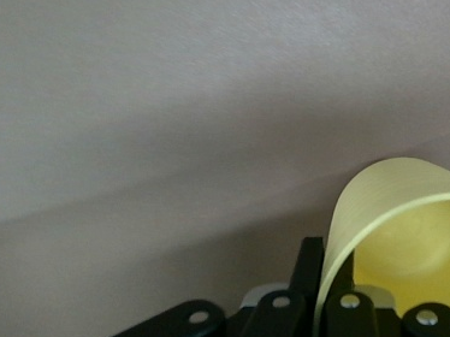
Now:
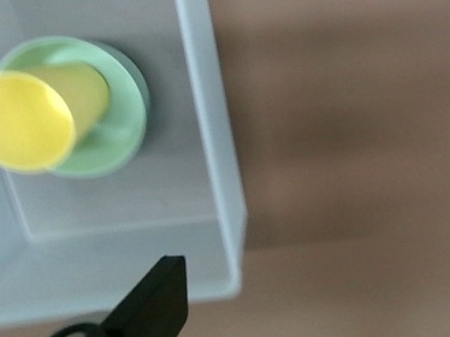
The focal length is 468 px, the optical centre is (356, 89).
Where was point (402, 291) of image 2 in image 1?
out of view
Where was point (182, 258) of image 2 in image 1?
on the gripper
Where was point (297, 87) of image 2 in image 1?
out of view
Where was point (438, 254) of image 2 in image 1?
out of view
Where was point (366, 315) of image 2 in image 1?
out of view
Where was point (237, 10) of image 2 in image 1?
out of view
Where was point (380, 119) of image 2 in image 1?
out of view
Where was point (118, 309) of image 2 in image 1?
on the gripper
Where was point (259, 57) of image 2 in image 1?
out of view
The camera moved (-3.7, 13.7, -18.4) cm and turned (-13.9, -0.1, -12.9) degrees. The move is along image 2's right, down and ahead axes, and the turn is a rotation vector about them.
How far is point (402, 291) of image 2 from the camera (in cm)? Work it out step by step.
In image 1: out of view, so can't triangulate
Depth: about 52.6 cm
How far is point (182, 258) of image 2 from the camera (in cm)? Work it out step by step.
In image 1: it moves with the camera, so can't triangulate
Depth: about 14.8 cm
